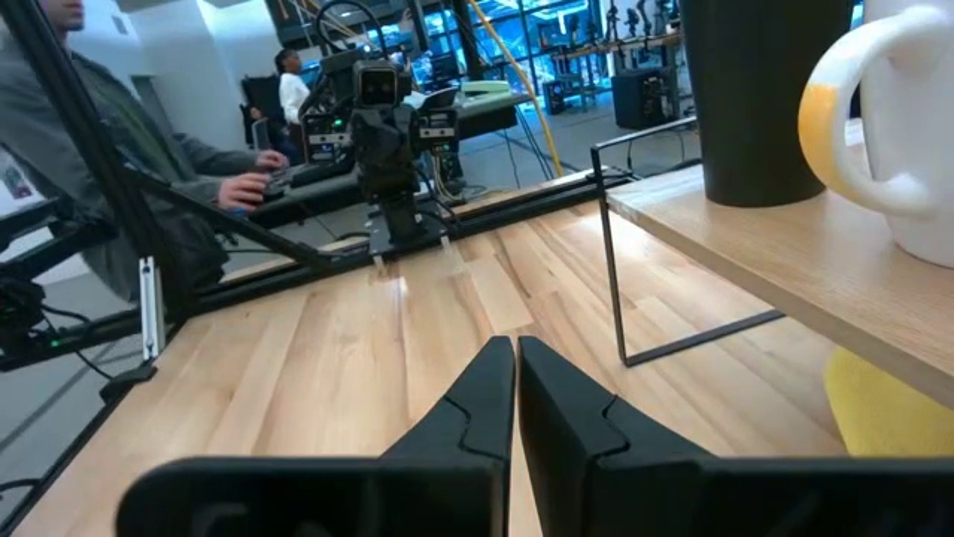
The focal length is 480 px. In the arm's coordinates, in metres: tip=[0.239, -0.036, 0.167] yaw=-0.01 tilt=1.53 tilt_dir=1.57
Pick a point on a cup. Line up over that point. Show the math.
Cup: pixel (892, 193)
Where the gripper would land: below the picture
Error right in the picture ~ 0.125 m
Error up in the picture ~ 0.059 m
Picture right, in the arm's axes = (cos(yaw), sin(yaw)) = (cos(-0.01), sin(-0.01)) = (1.000, -0.010)
Picture up, in the arm's axes = (-sin(yaw), cos(yaw)) = (0.010, 1.000)
Move = error right * picture right + error up * picture up = 0.125 * (1.000, -0.010) + 0.059 * (0.010, 1.000) = (0.126, 0.058) m
Target = tip + move = (0.239, -0.036) + (0.126, 0.058) = (0.365, 0.022) m
Length of the move = sqrt(0.126**2 + 0.058**2) = 0.139 m
Lined up before the move (within 0.02 m)? 0.139 >= 0.02, so no
